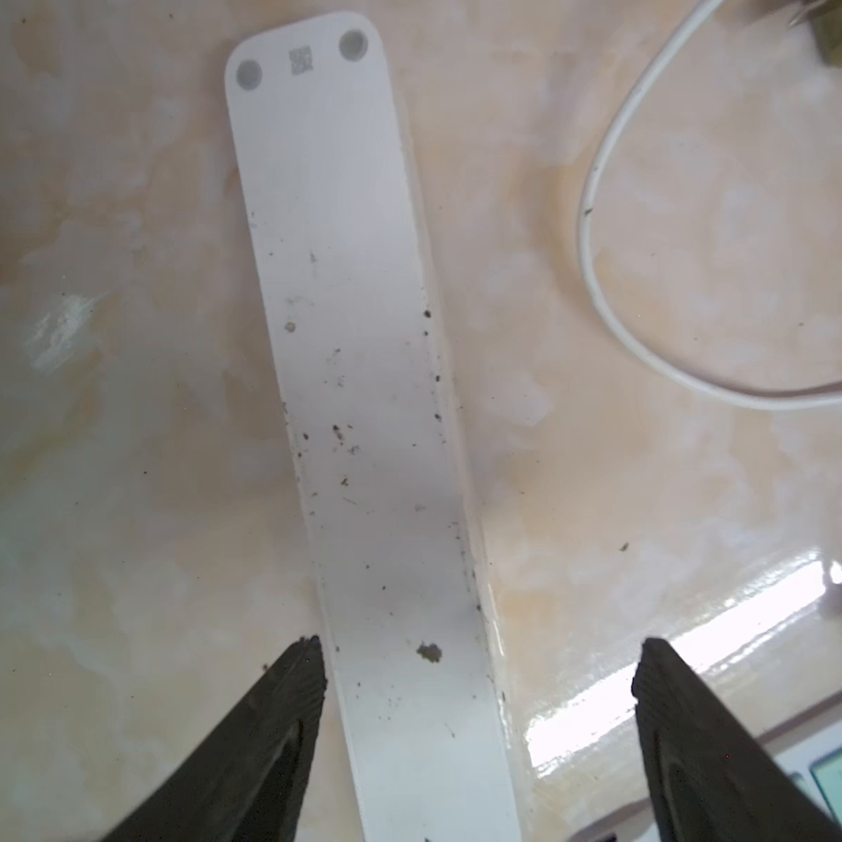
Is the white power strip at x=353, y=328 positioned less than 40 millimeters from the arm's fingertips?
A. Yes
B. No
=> B
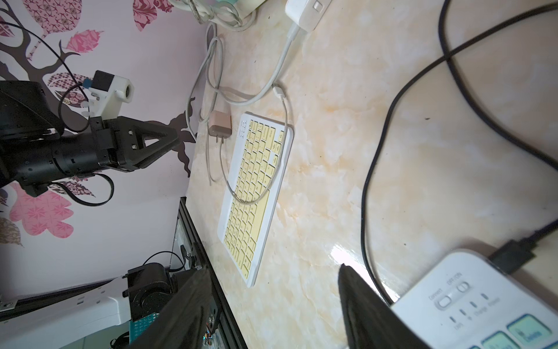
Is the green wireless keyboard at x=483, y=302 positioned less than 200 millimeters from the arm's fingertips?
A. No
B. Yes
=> B
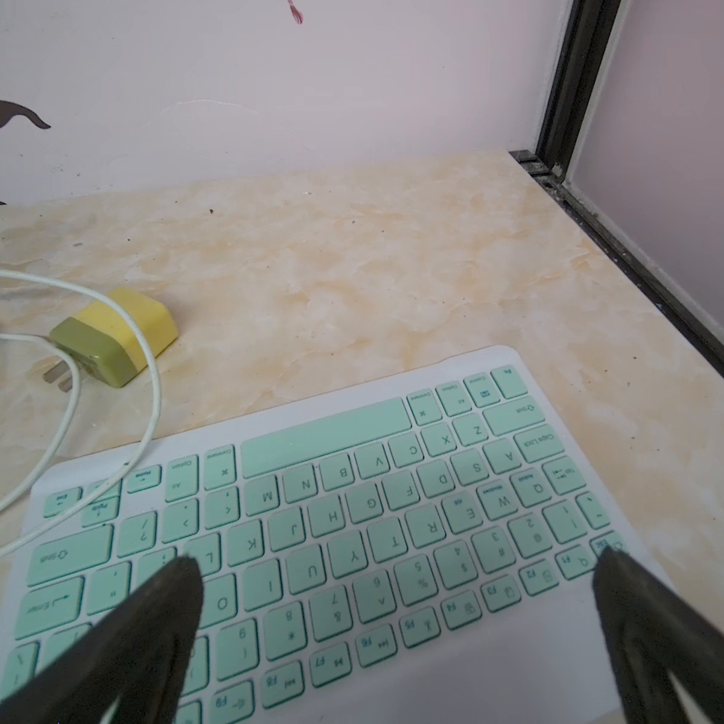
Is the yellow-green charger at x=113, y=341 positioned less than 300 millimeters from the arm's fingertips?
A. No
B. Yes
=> B
